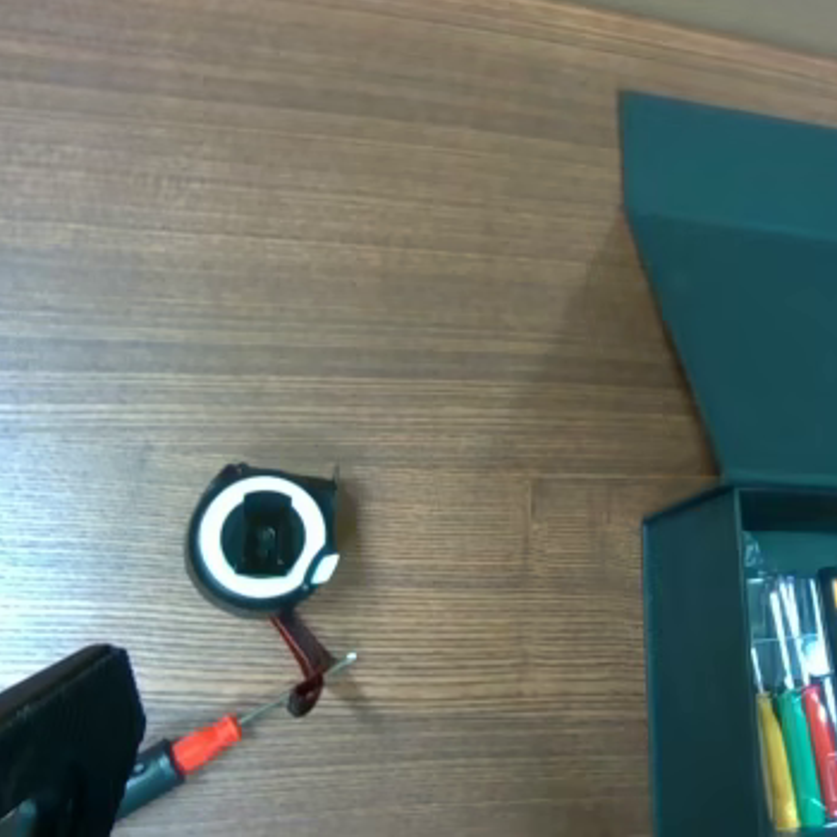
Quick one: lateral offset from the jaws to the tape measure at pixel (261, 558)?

90 mm to the left to line up with the tape measure at pixel (261, 558).

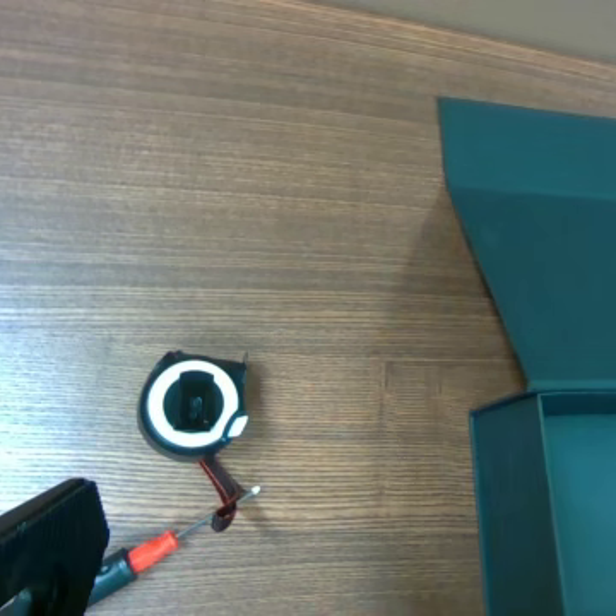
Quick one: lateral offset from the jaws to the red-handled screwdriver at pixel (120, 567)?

123 mm to the left to line up with the red-handled screwdriver at pixel (120, 567).

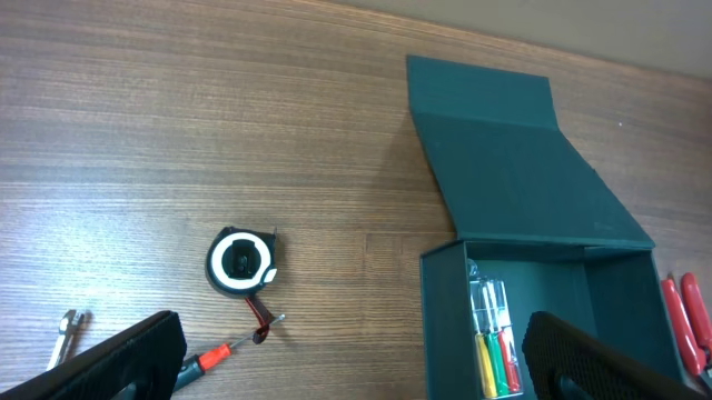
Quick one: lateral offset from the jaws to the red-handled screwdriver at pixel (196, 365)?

122 mm to the left to line up with the red-handled screwdriver at pixel (196, 365).

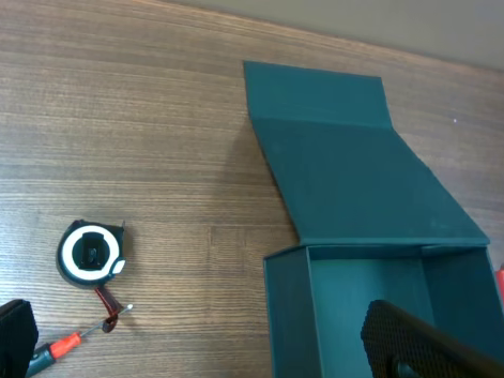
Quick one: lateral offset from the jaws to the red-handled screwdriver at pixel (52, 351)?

119 mm to the left to line up with the red-handled screwdriver at pixel (52, 351).

